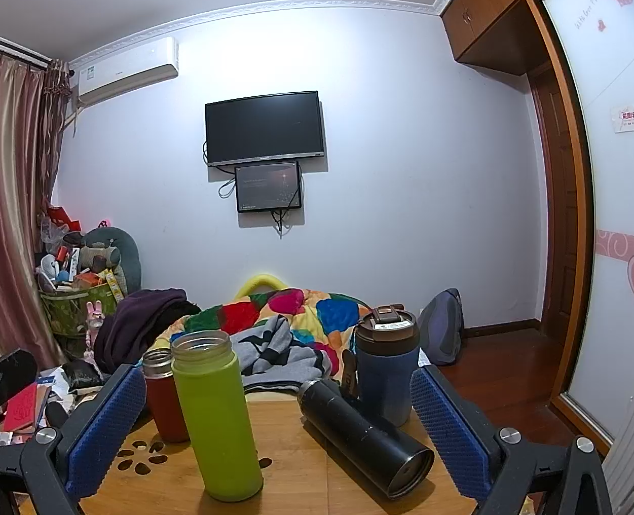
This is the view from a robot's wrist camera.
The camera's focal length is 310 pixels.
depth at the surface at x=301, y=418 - 0.411m.
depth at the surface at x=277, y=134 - 1.858m.
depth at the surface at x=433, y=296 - 2.086m.
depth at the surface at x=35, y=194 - 1.608m.
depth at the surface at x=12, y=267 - 1.264m.
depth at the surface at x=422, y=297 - 2.086m.
